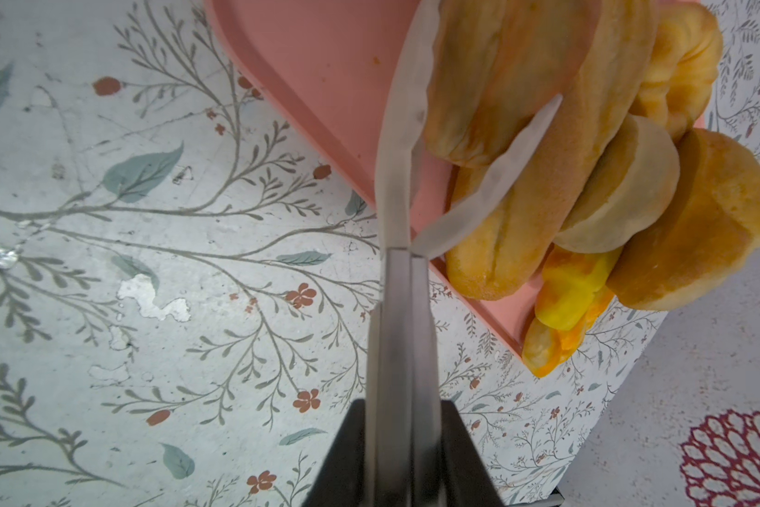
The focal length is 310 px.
what sideways move puts the gripper in line with the orange-brown loaf @ (494, 262)?
A: 5.4 centimetres to the left
B: 5.4 centimetres to the right
Answer: B
what sideways move puts the gripper in line with the pink tray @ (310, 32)?
A: 3.8 centimetres to the left
B: 3.8 centimetres to the right
Answer: A
what sideways move puts the gripper in line with the bread @ (718, 221)?
A: 18.2 centimetres to the right
B: 18.2 centimetres to the left
Answer: A
how far is the pink tray off the gripper line vertically in the hand cam
A: 10.3 centimetres down
B: 10.3 centimetres up
Answer: B
Along the approach direction, how far must the gripper still advance to reach the orange-brown loaf @ (494, 262)?
A: 9.1 centimetres
B: 13.2 centimetres
C: 19.1 centimetres
Answer: A
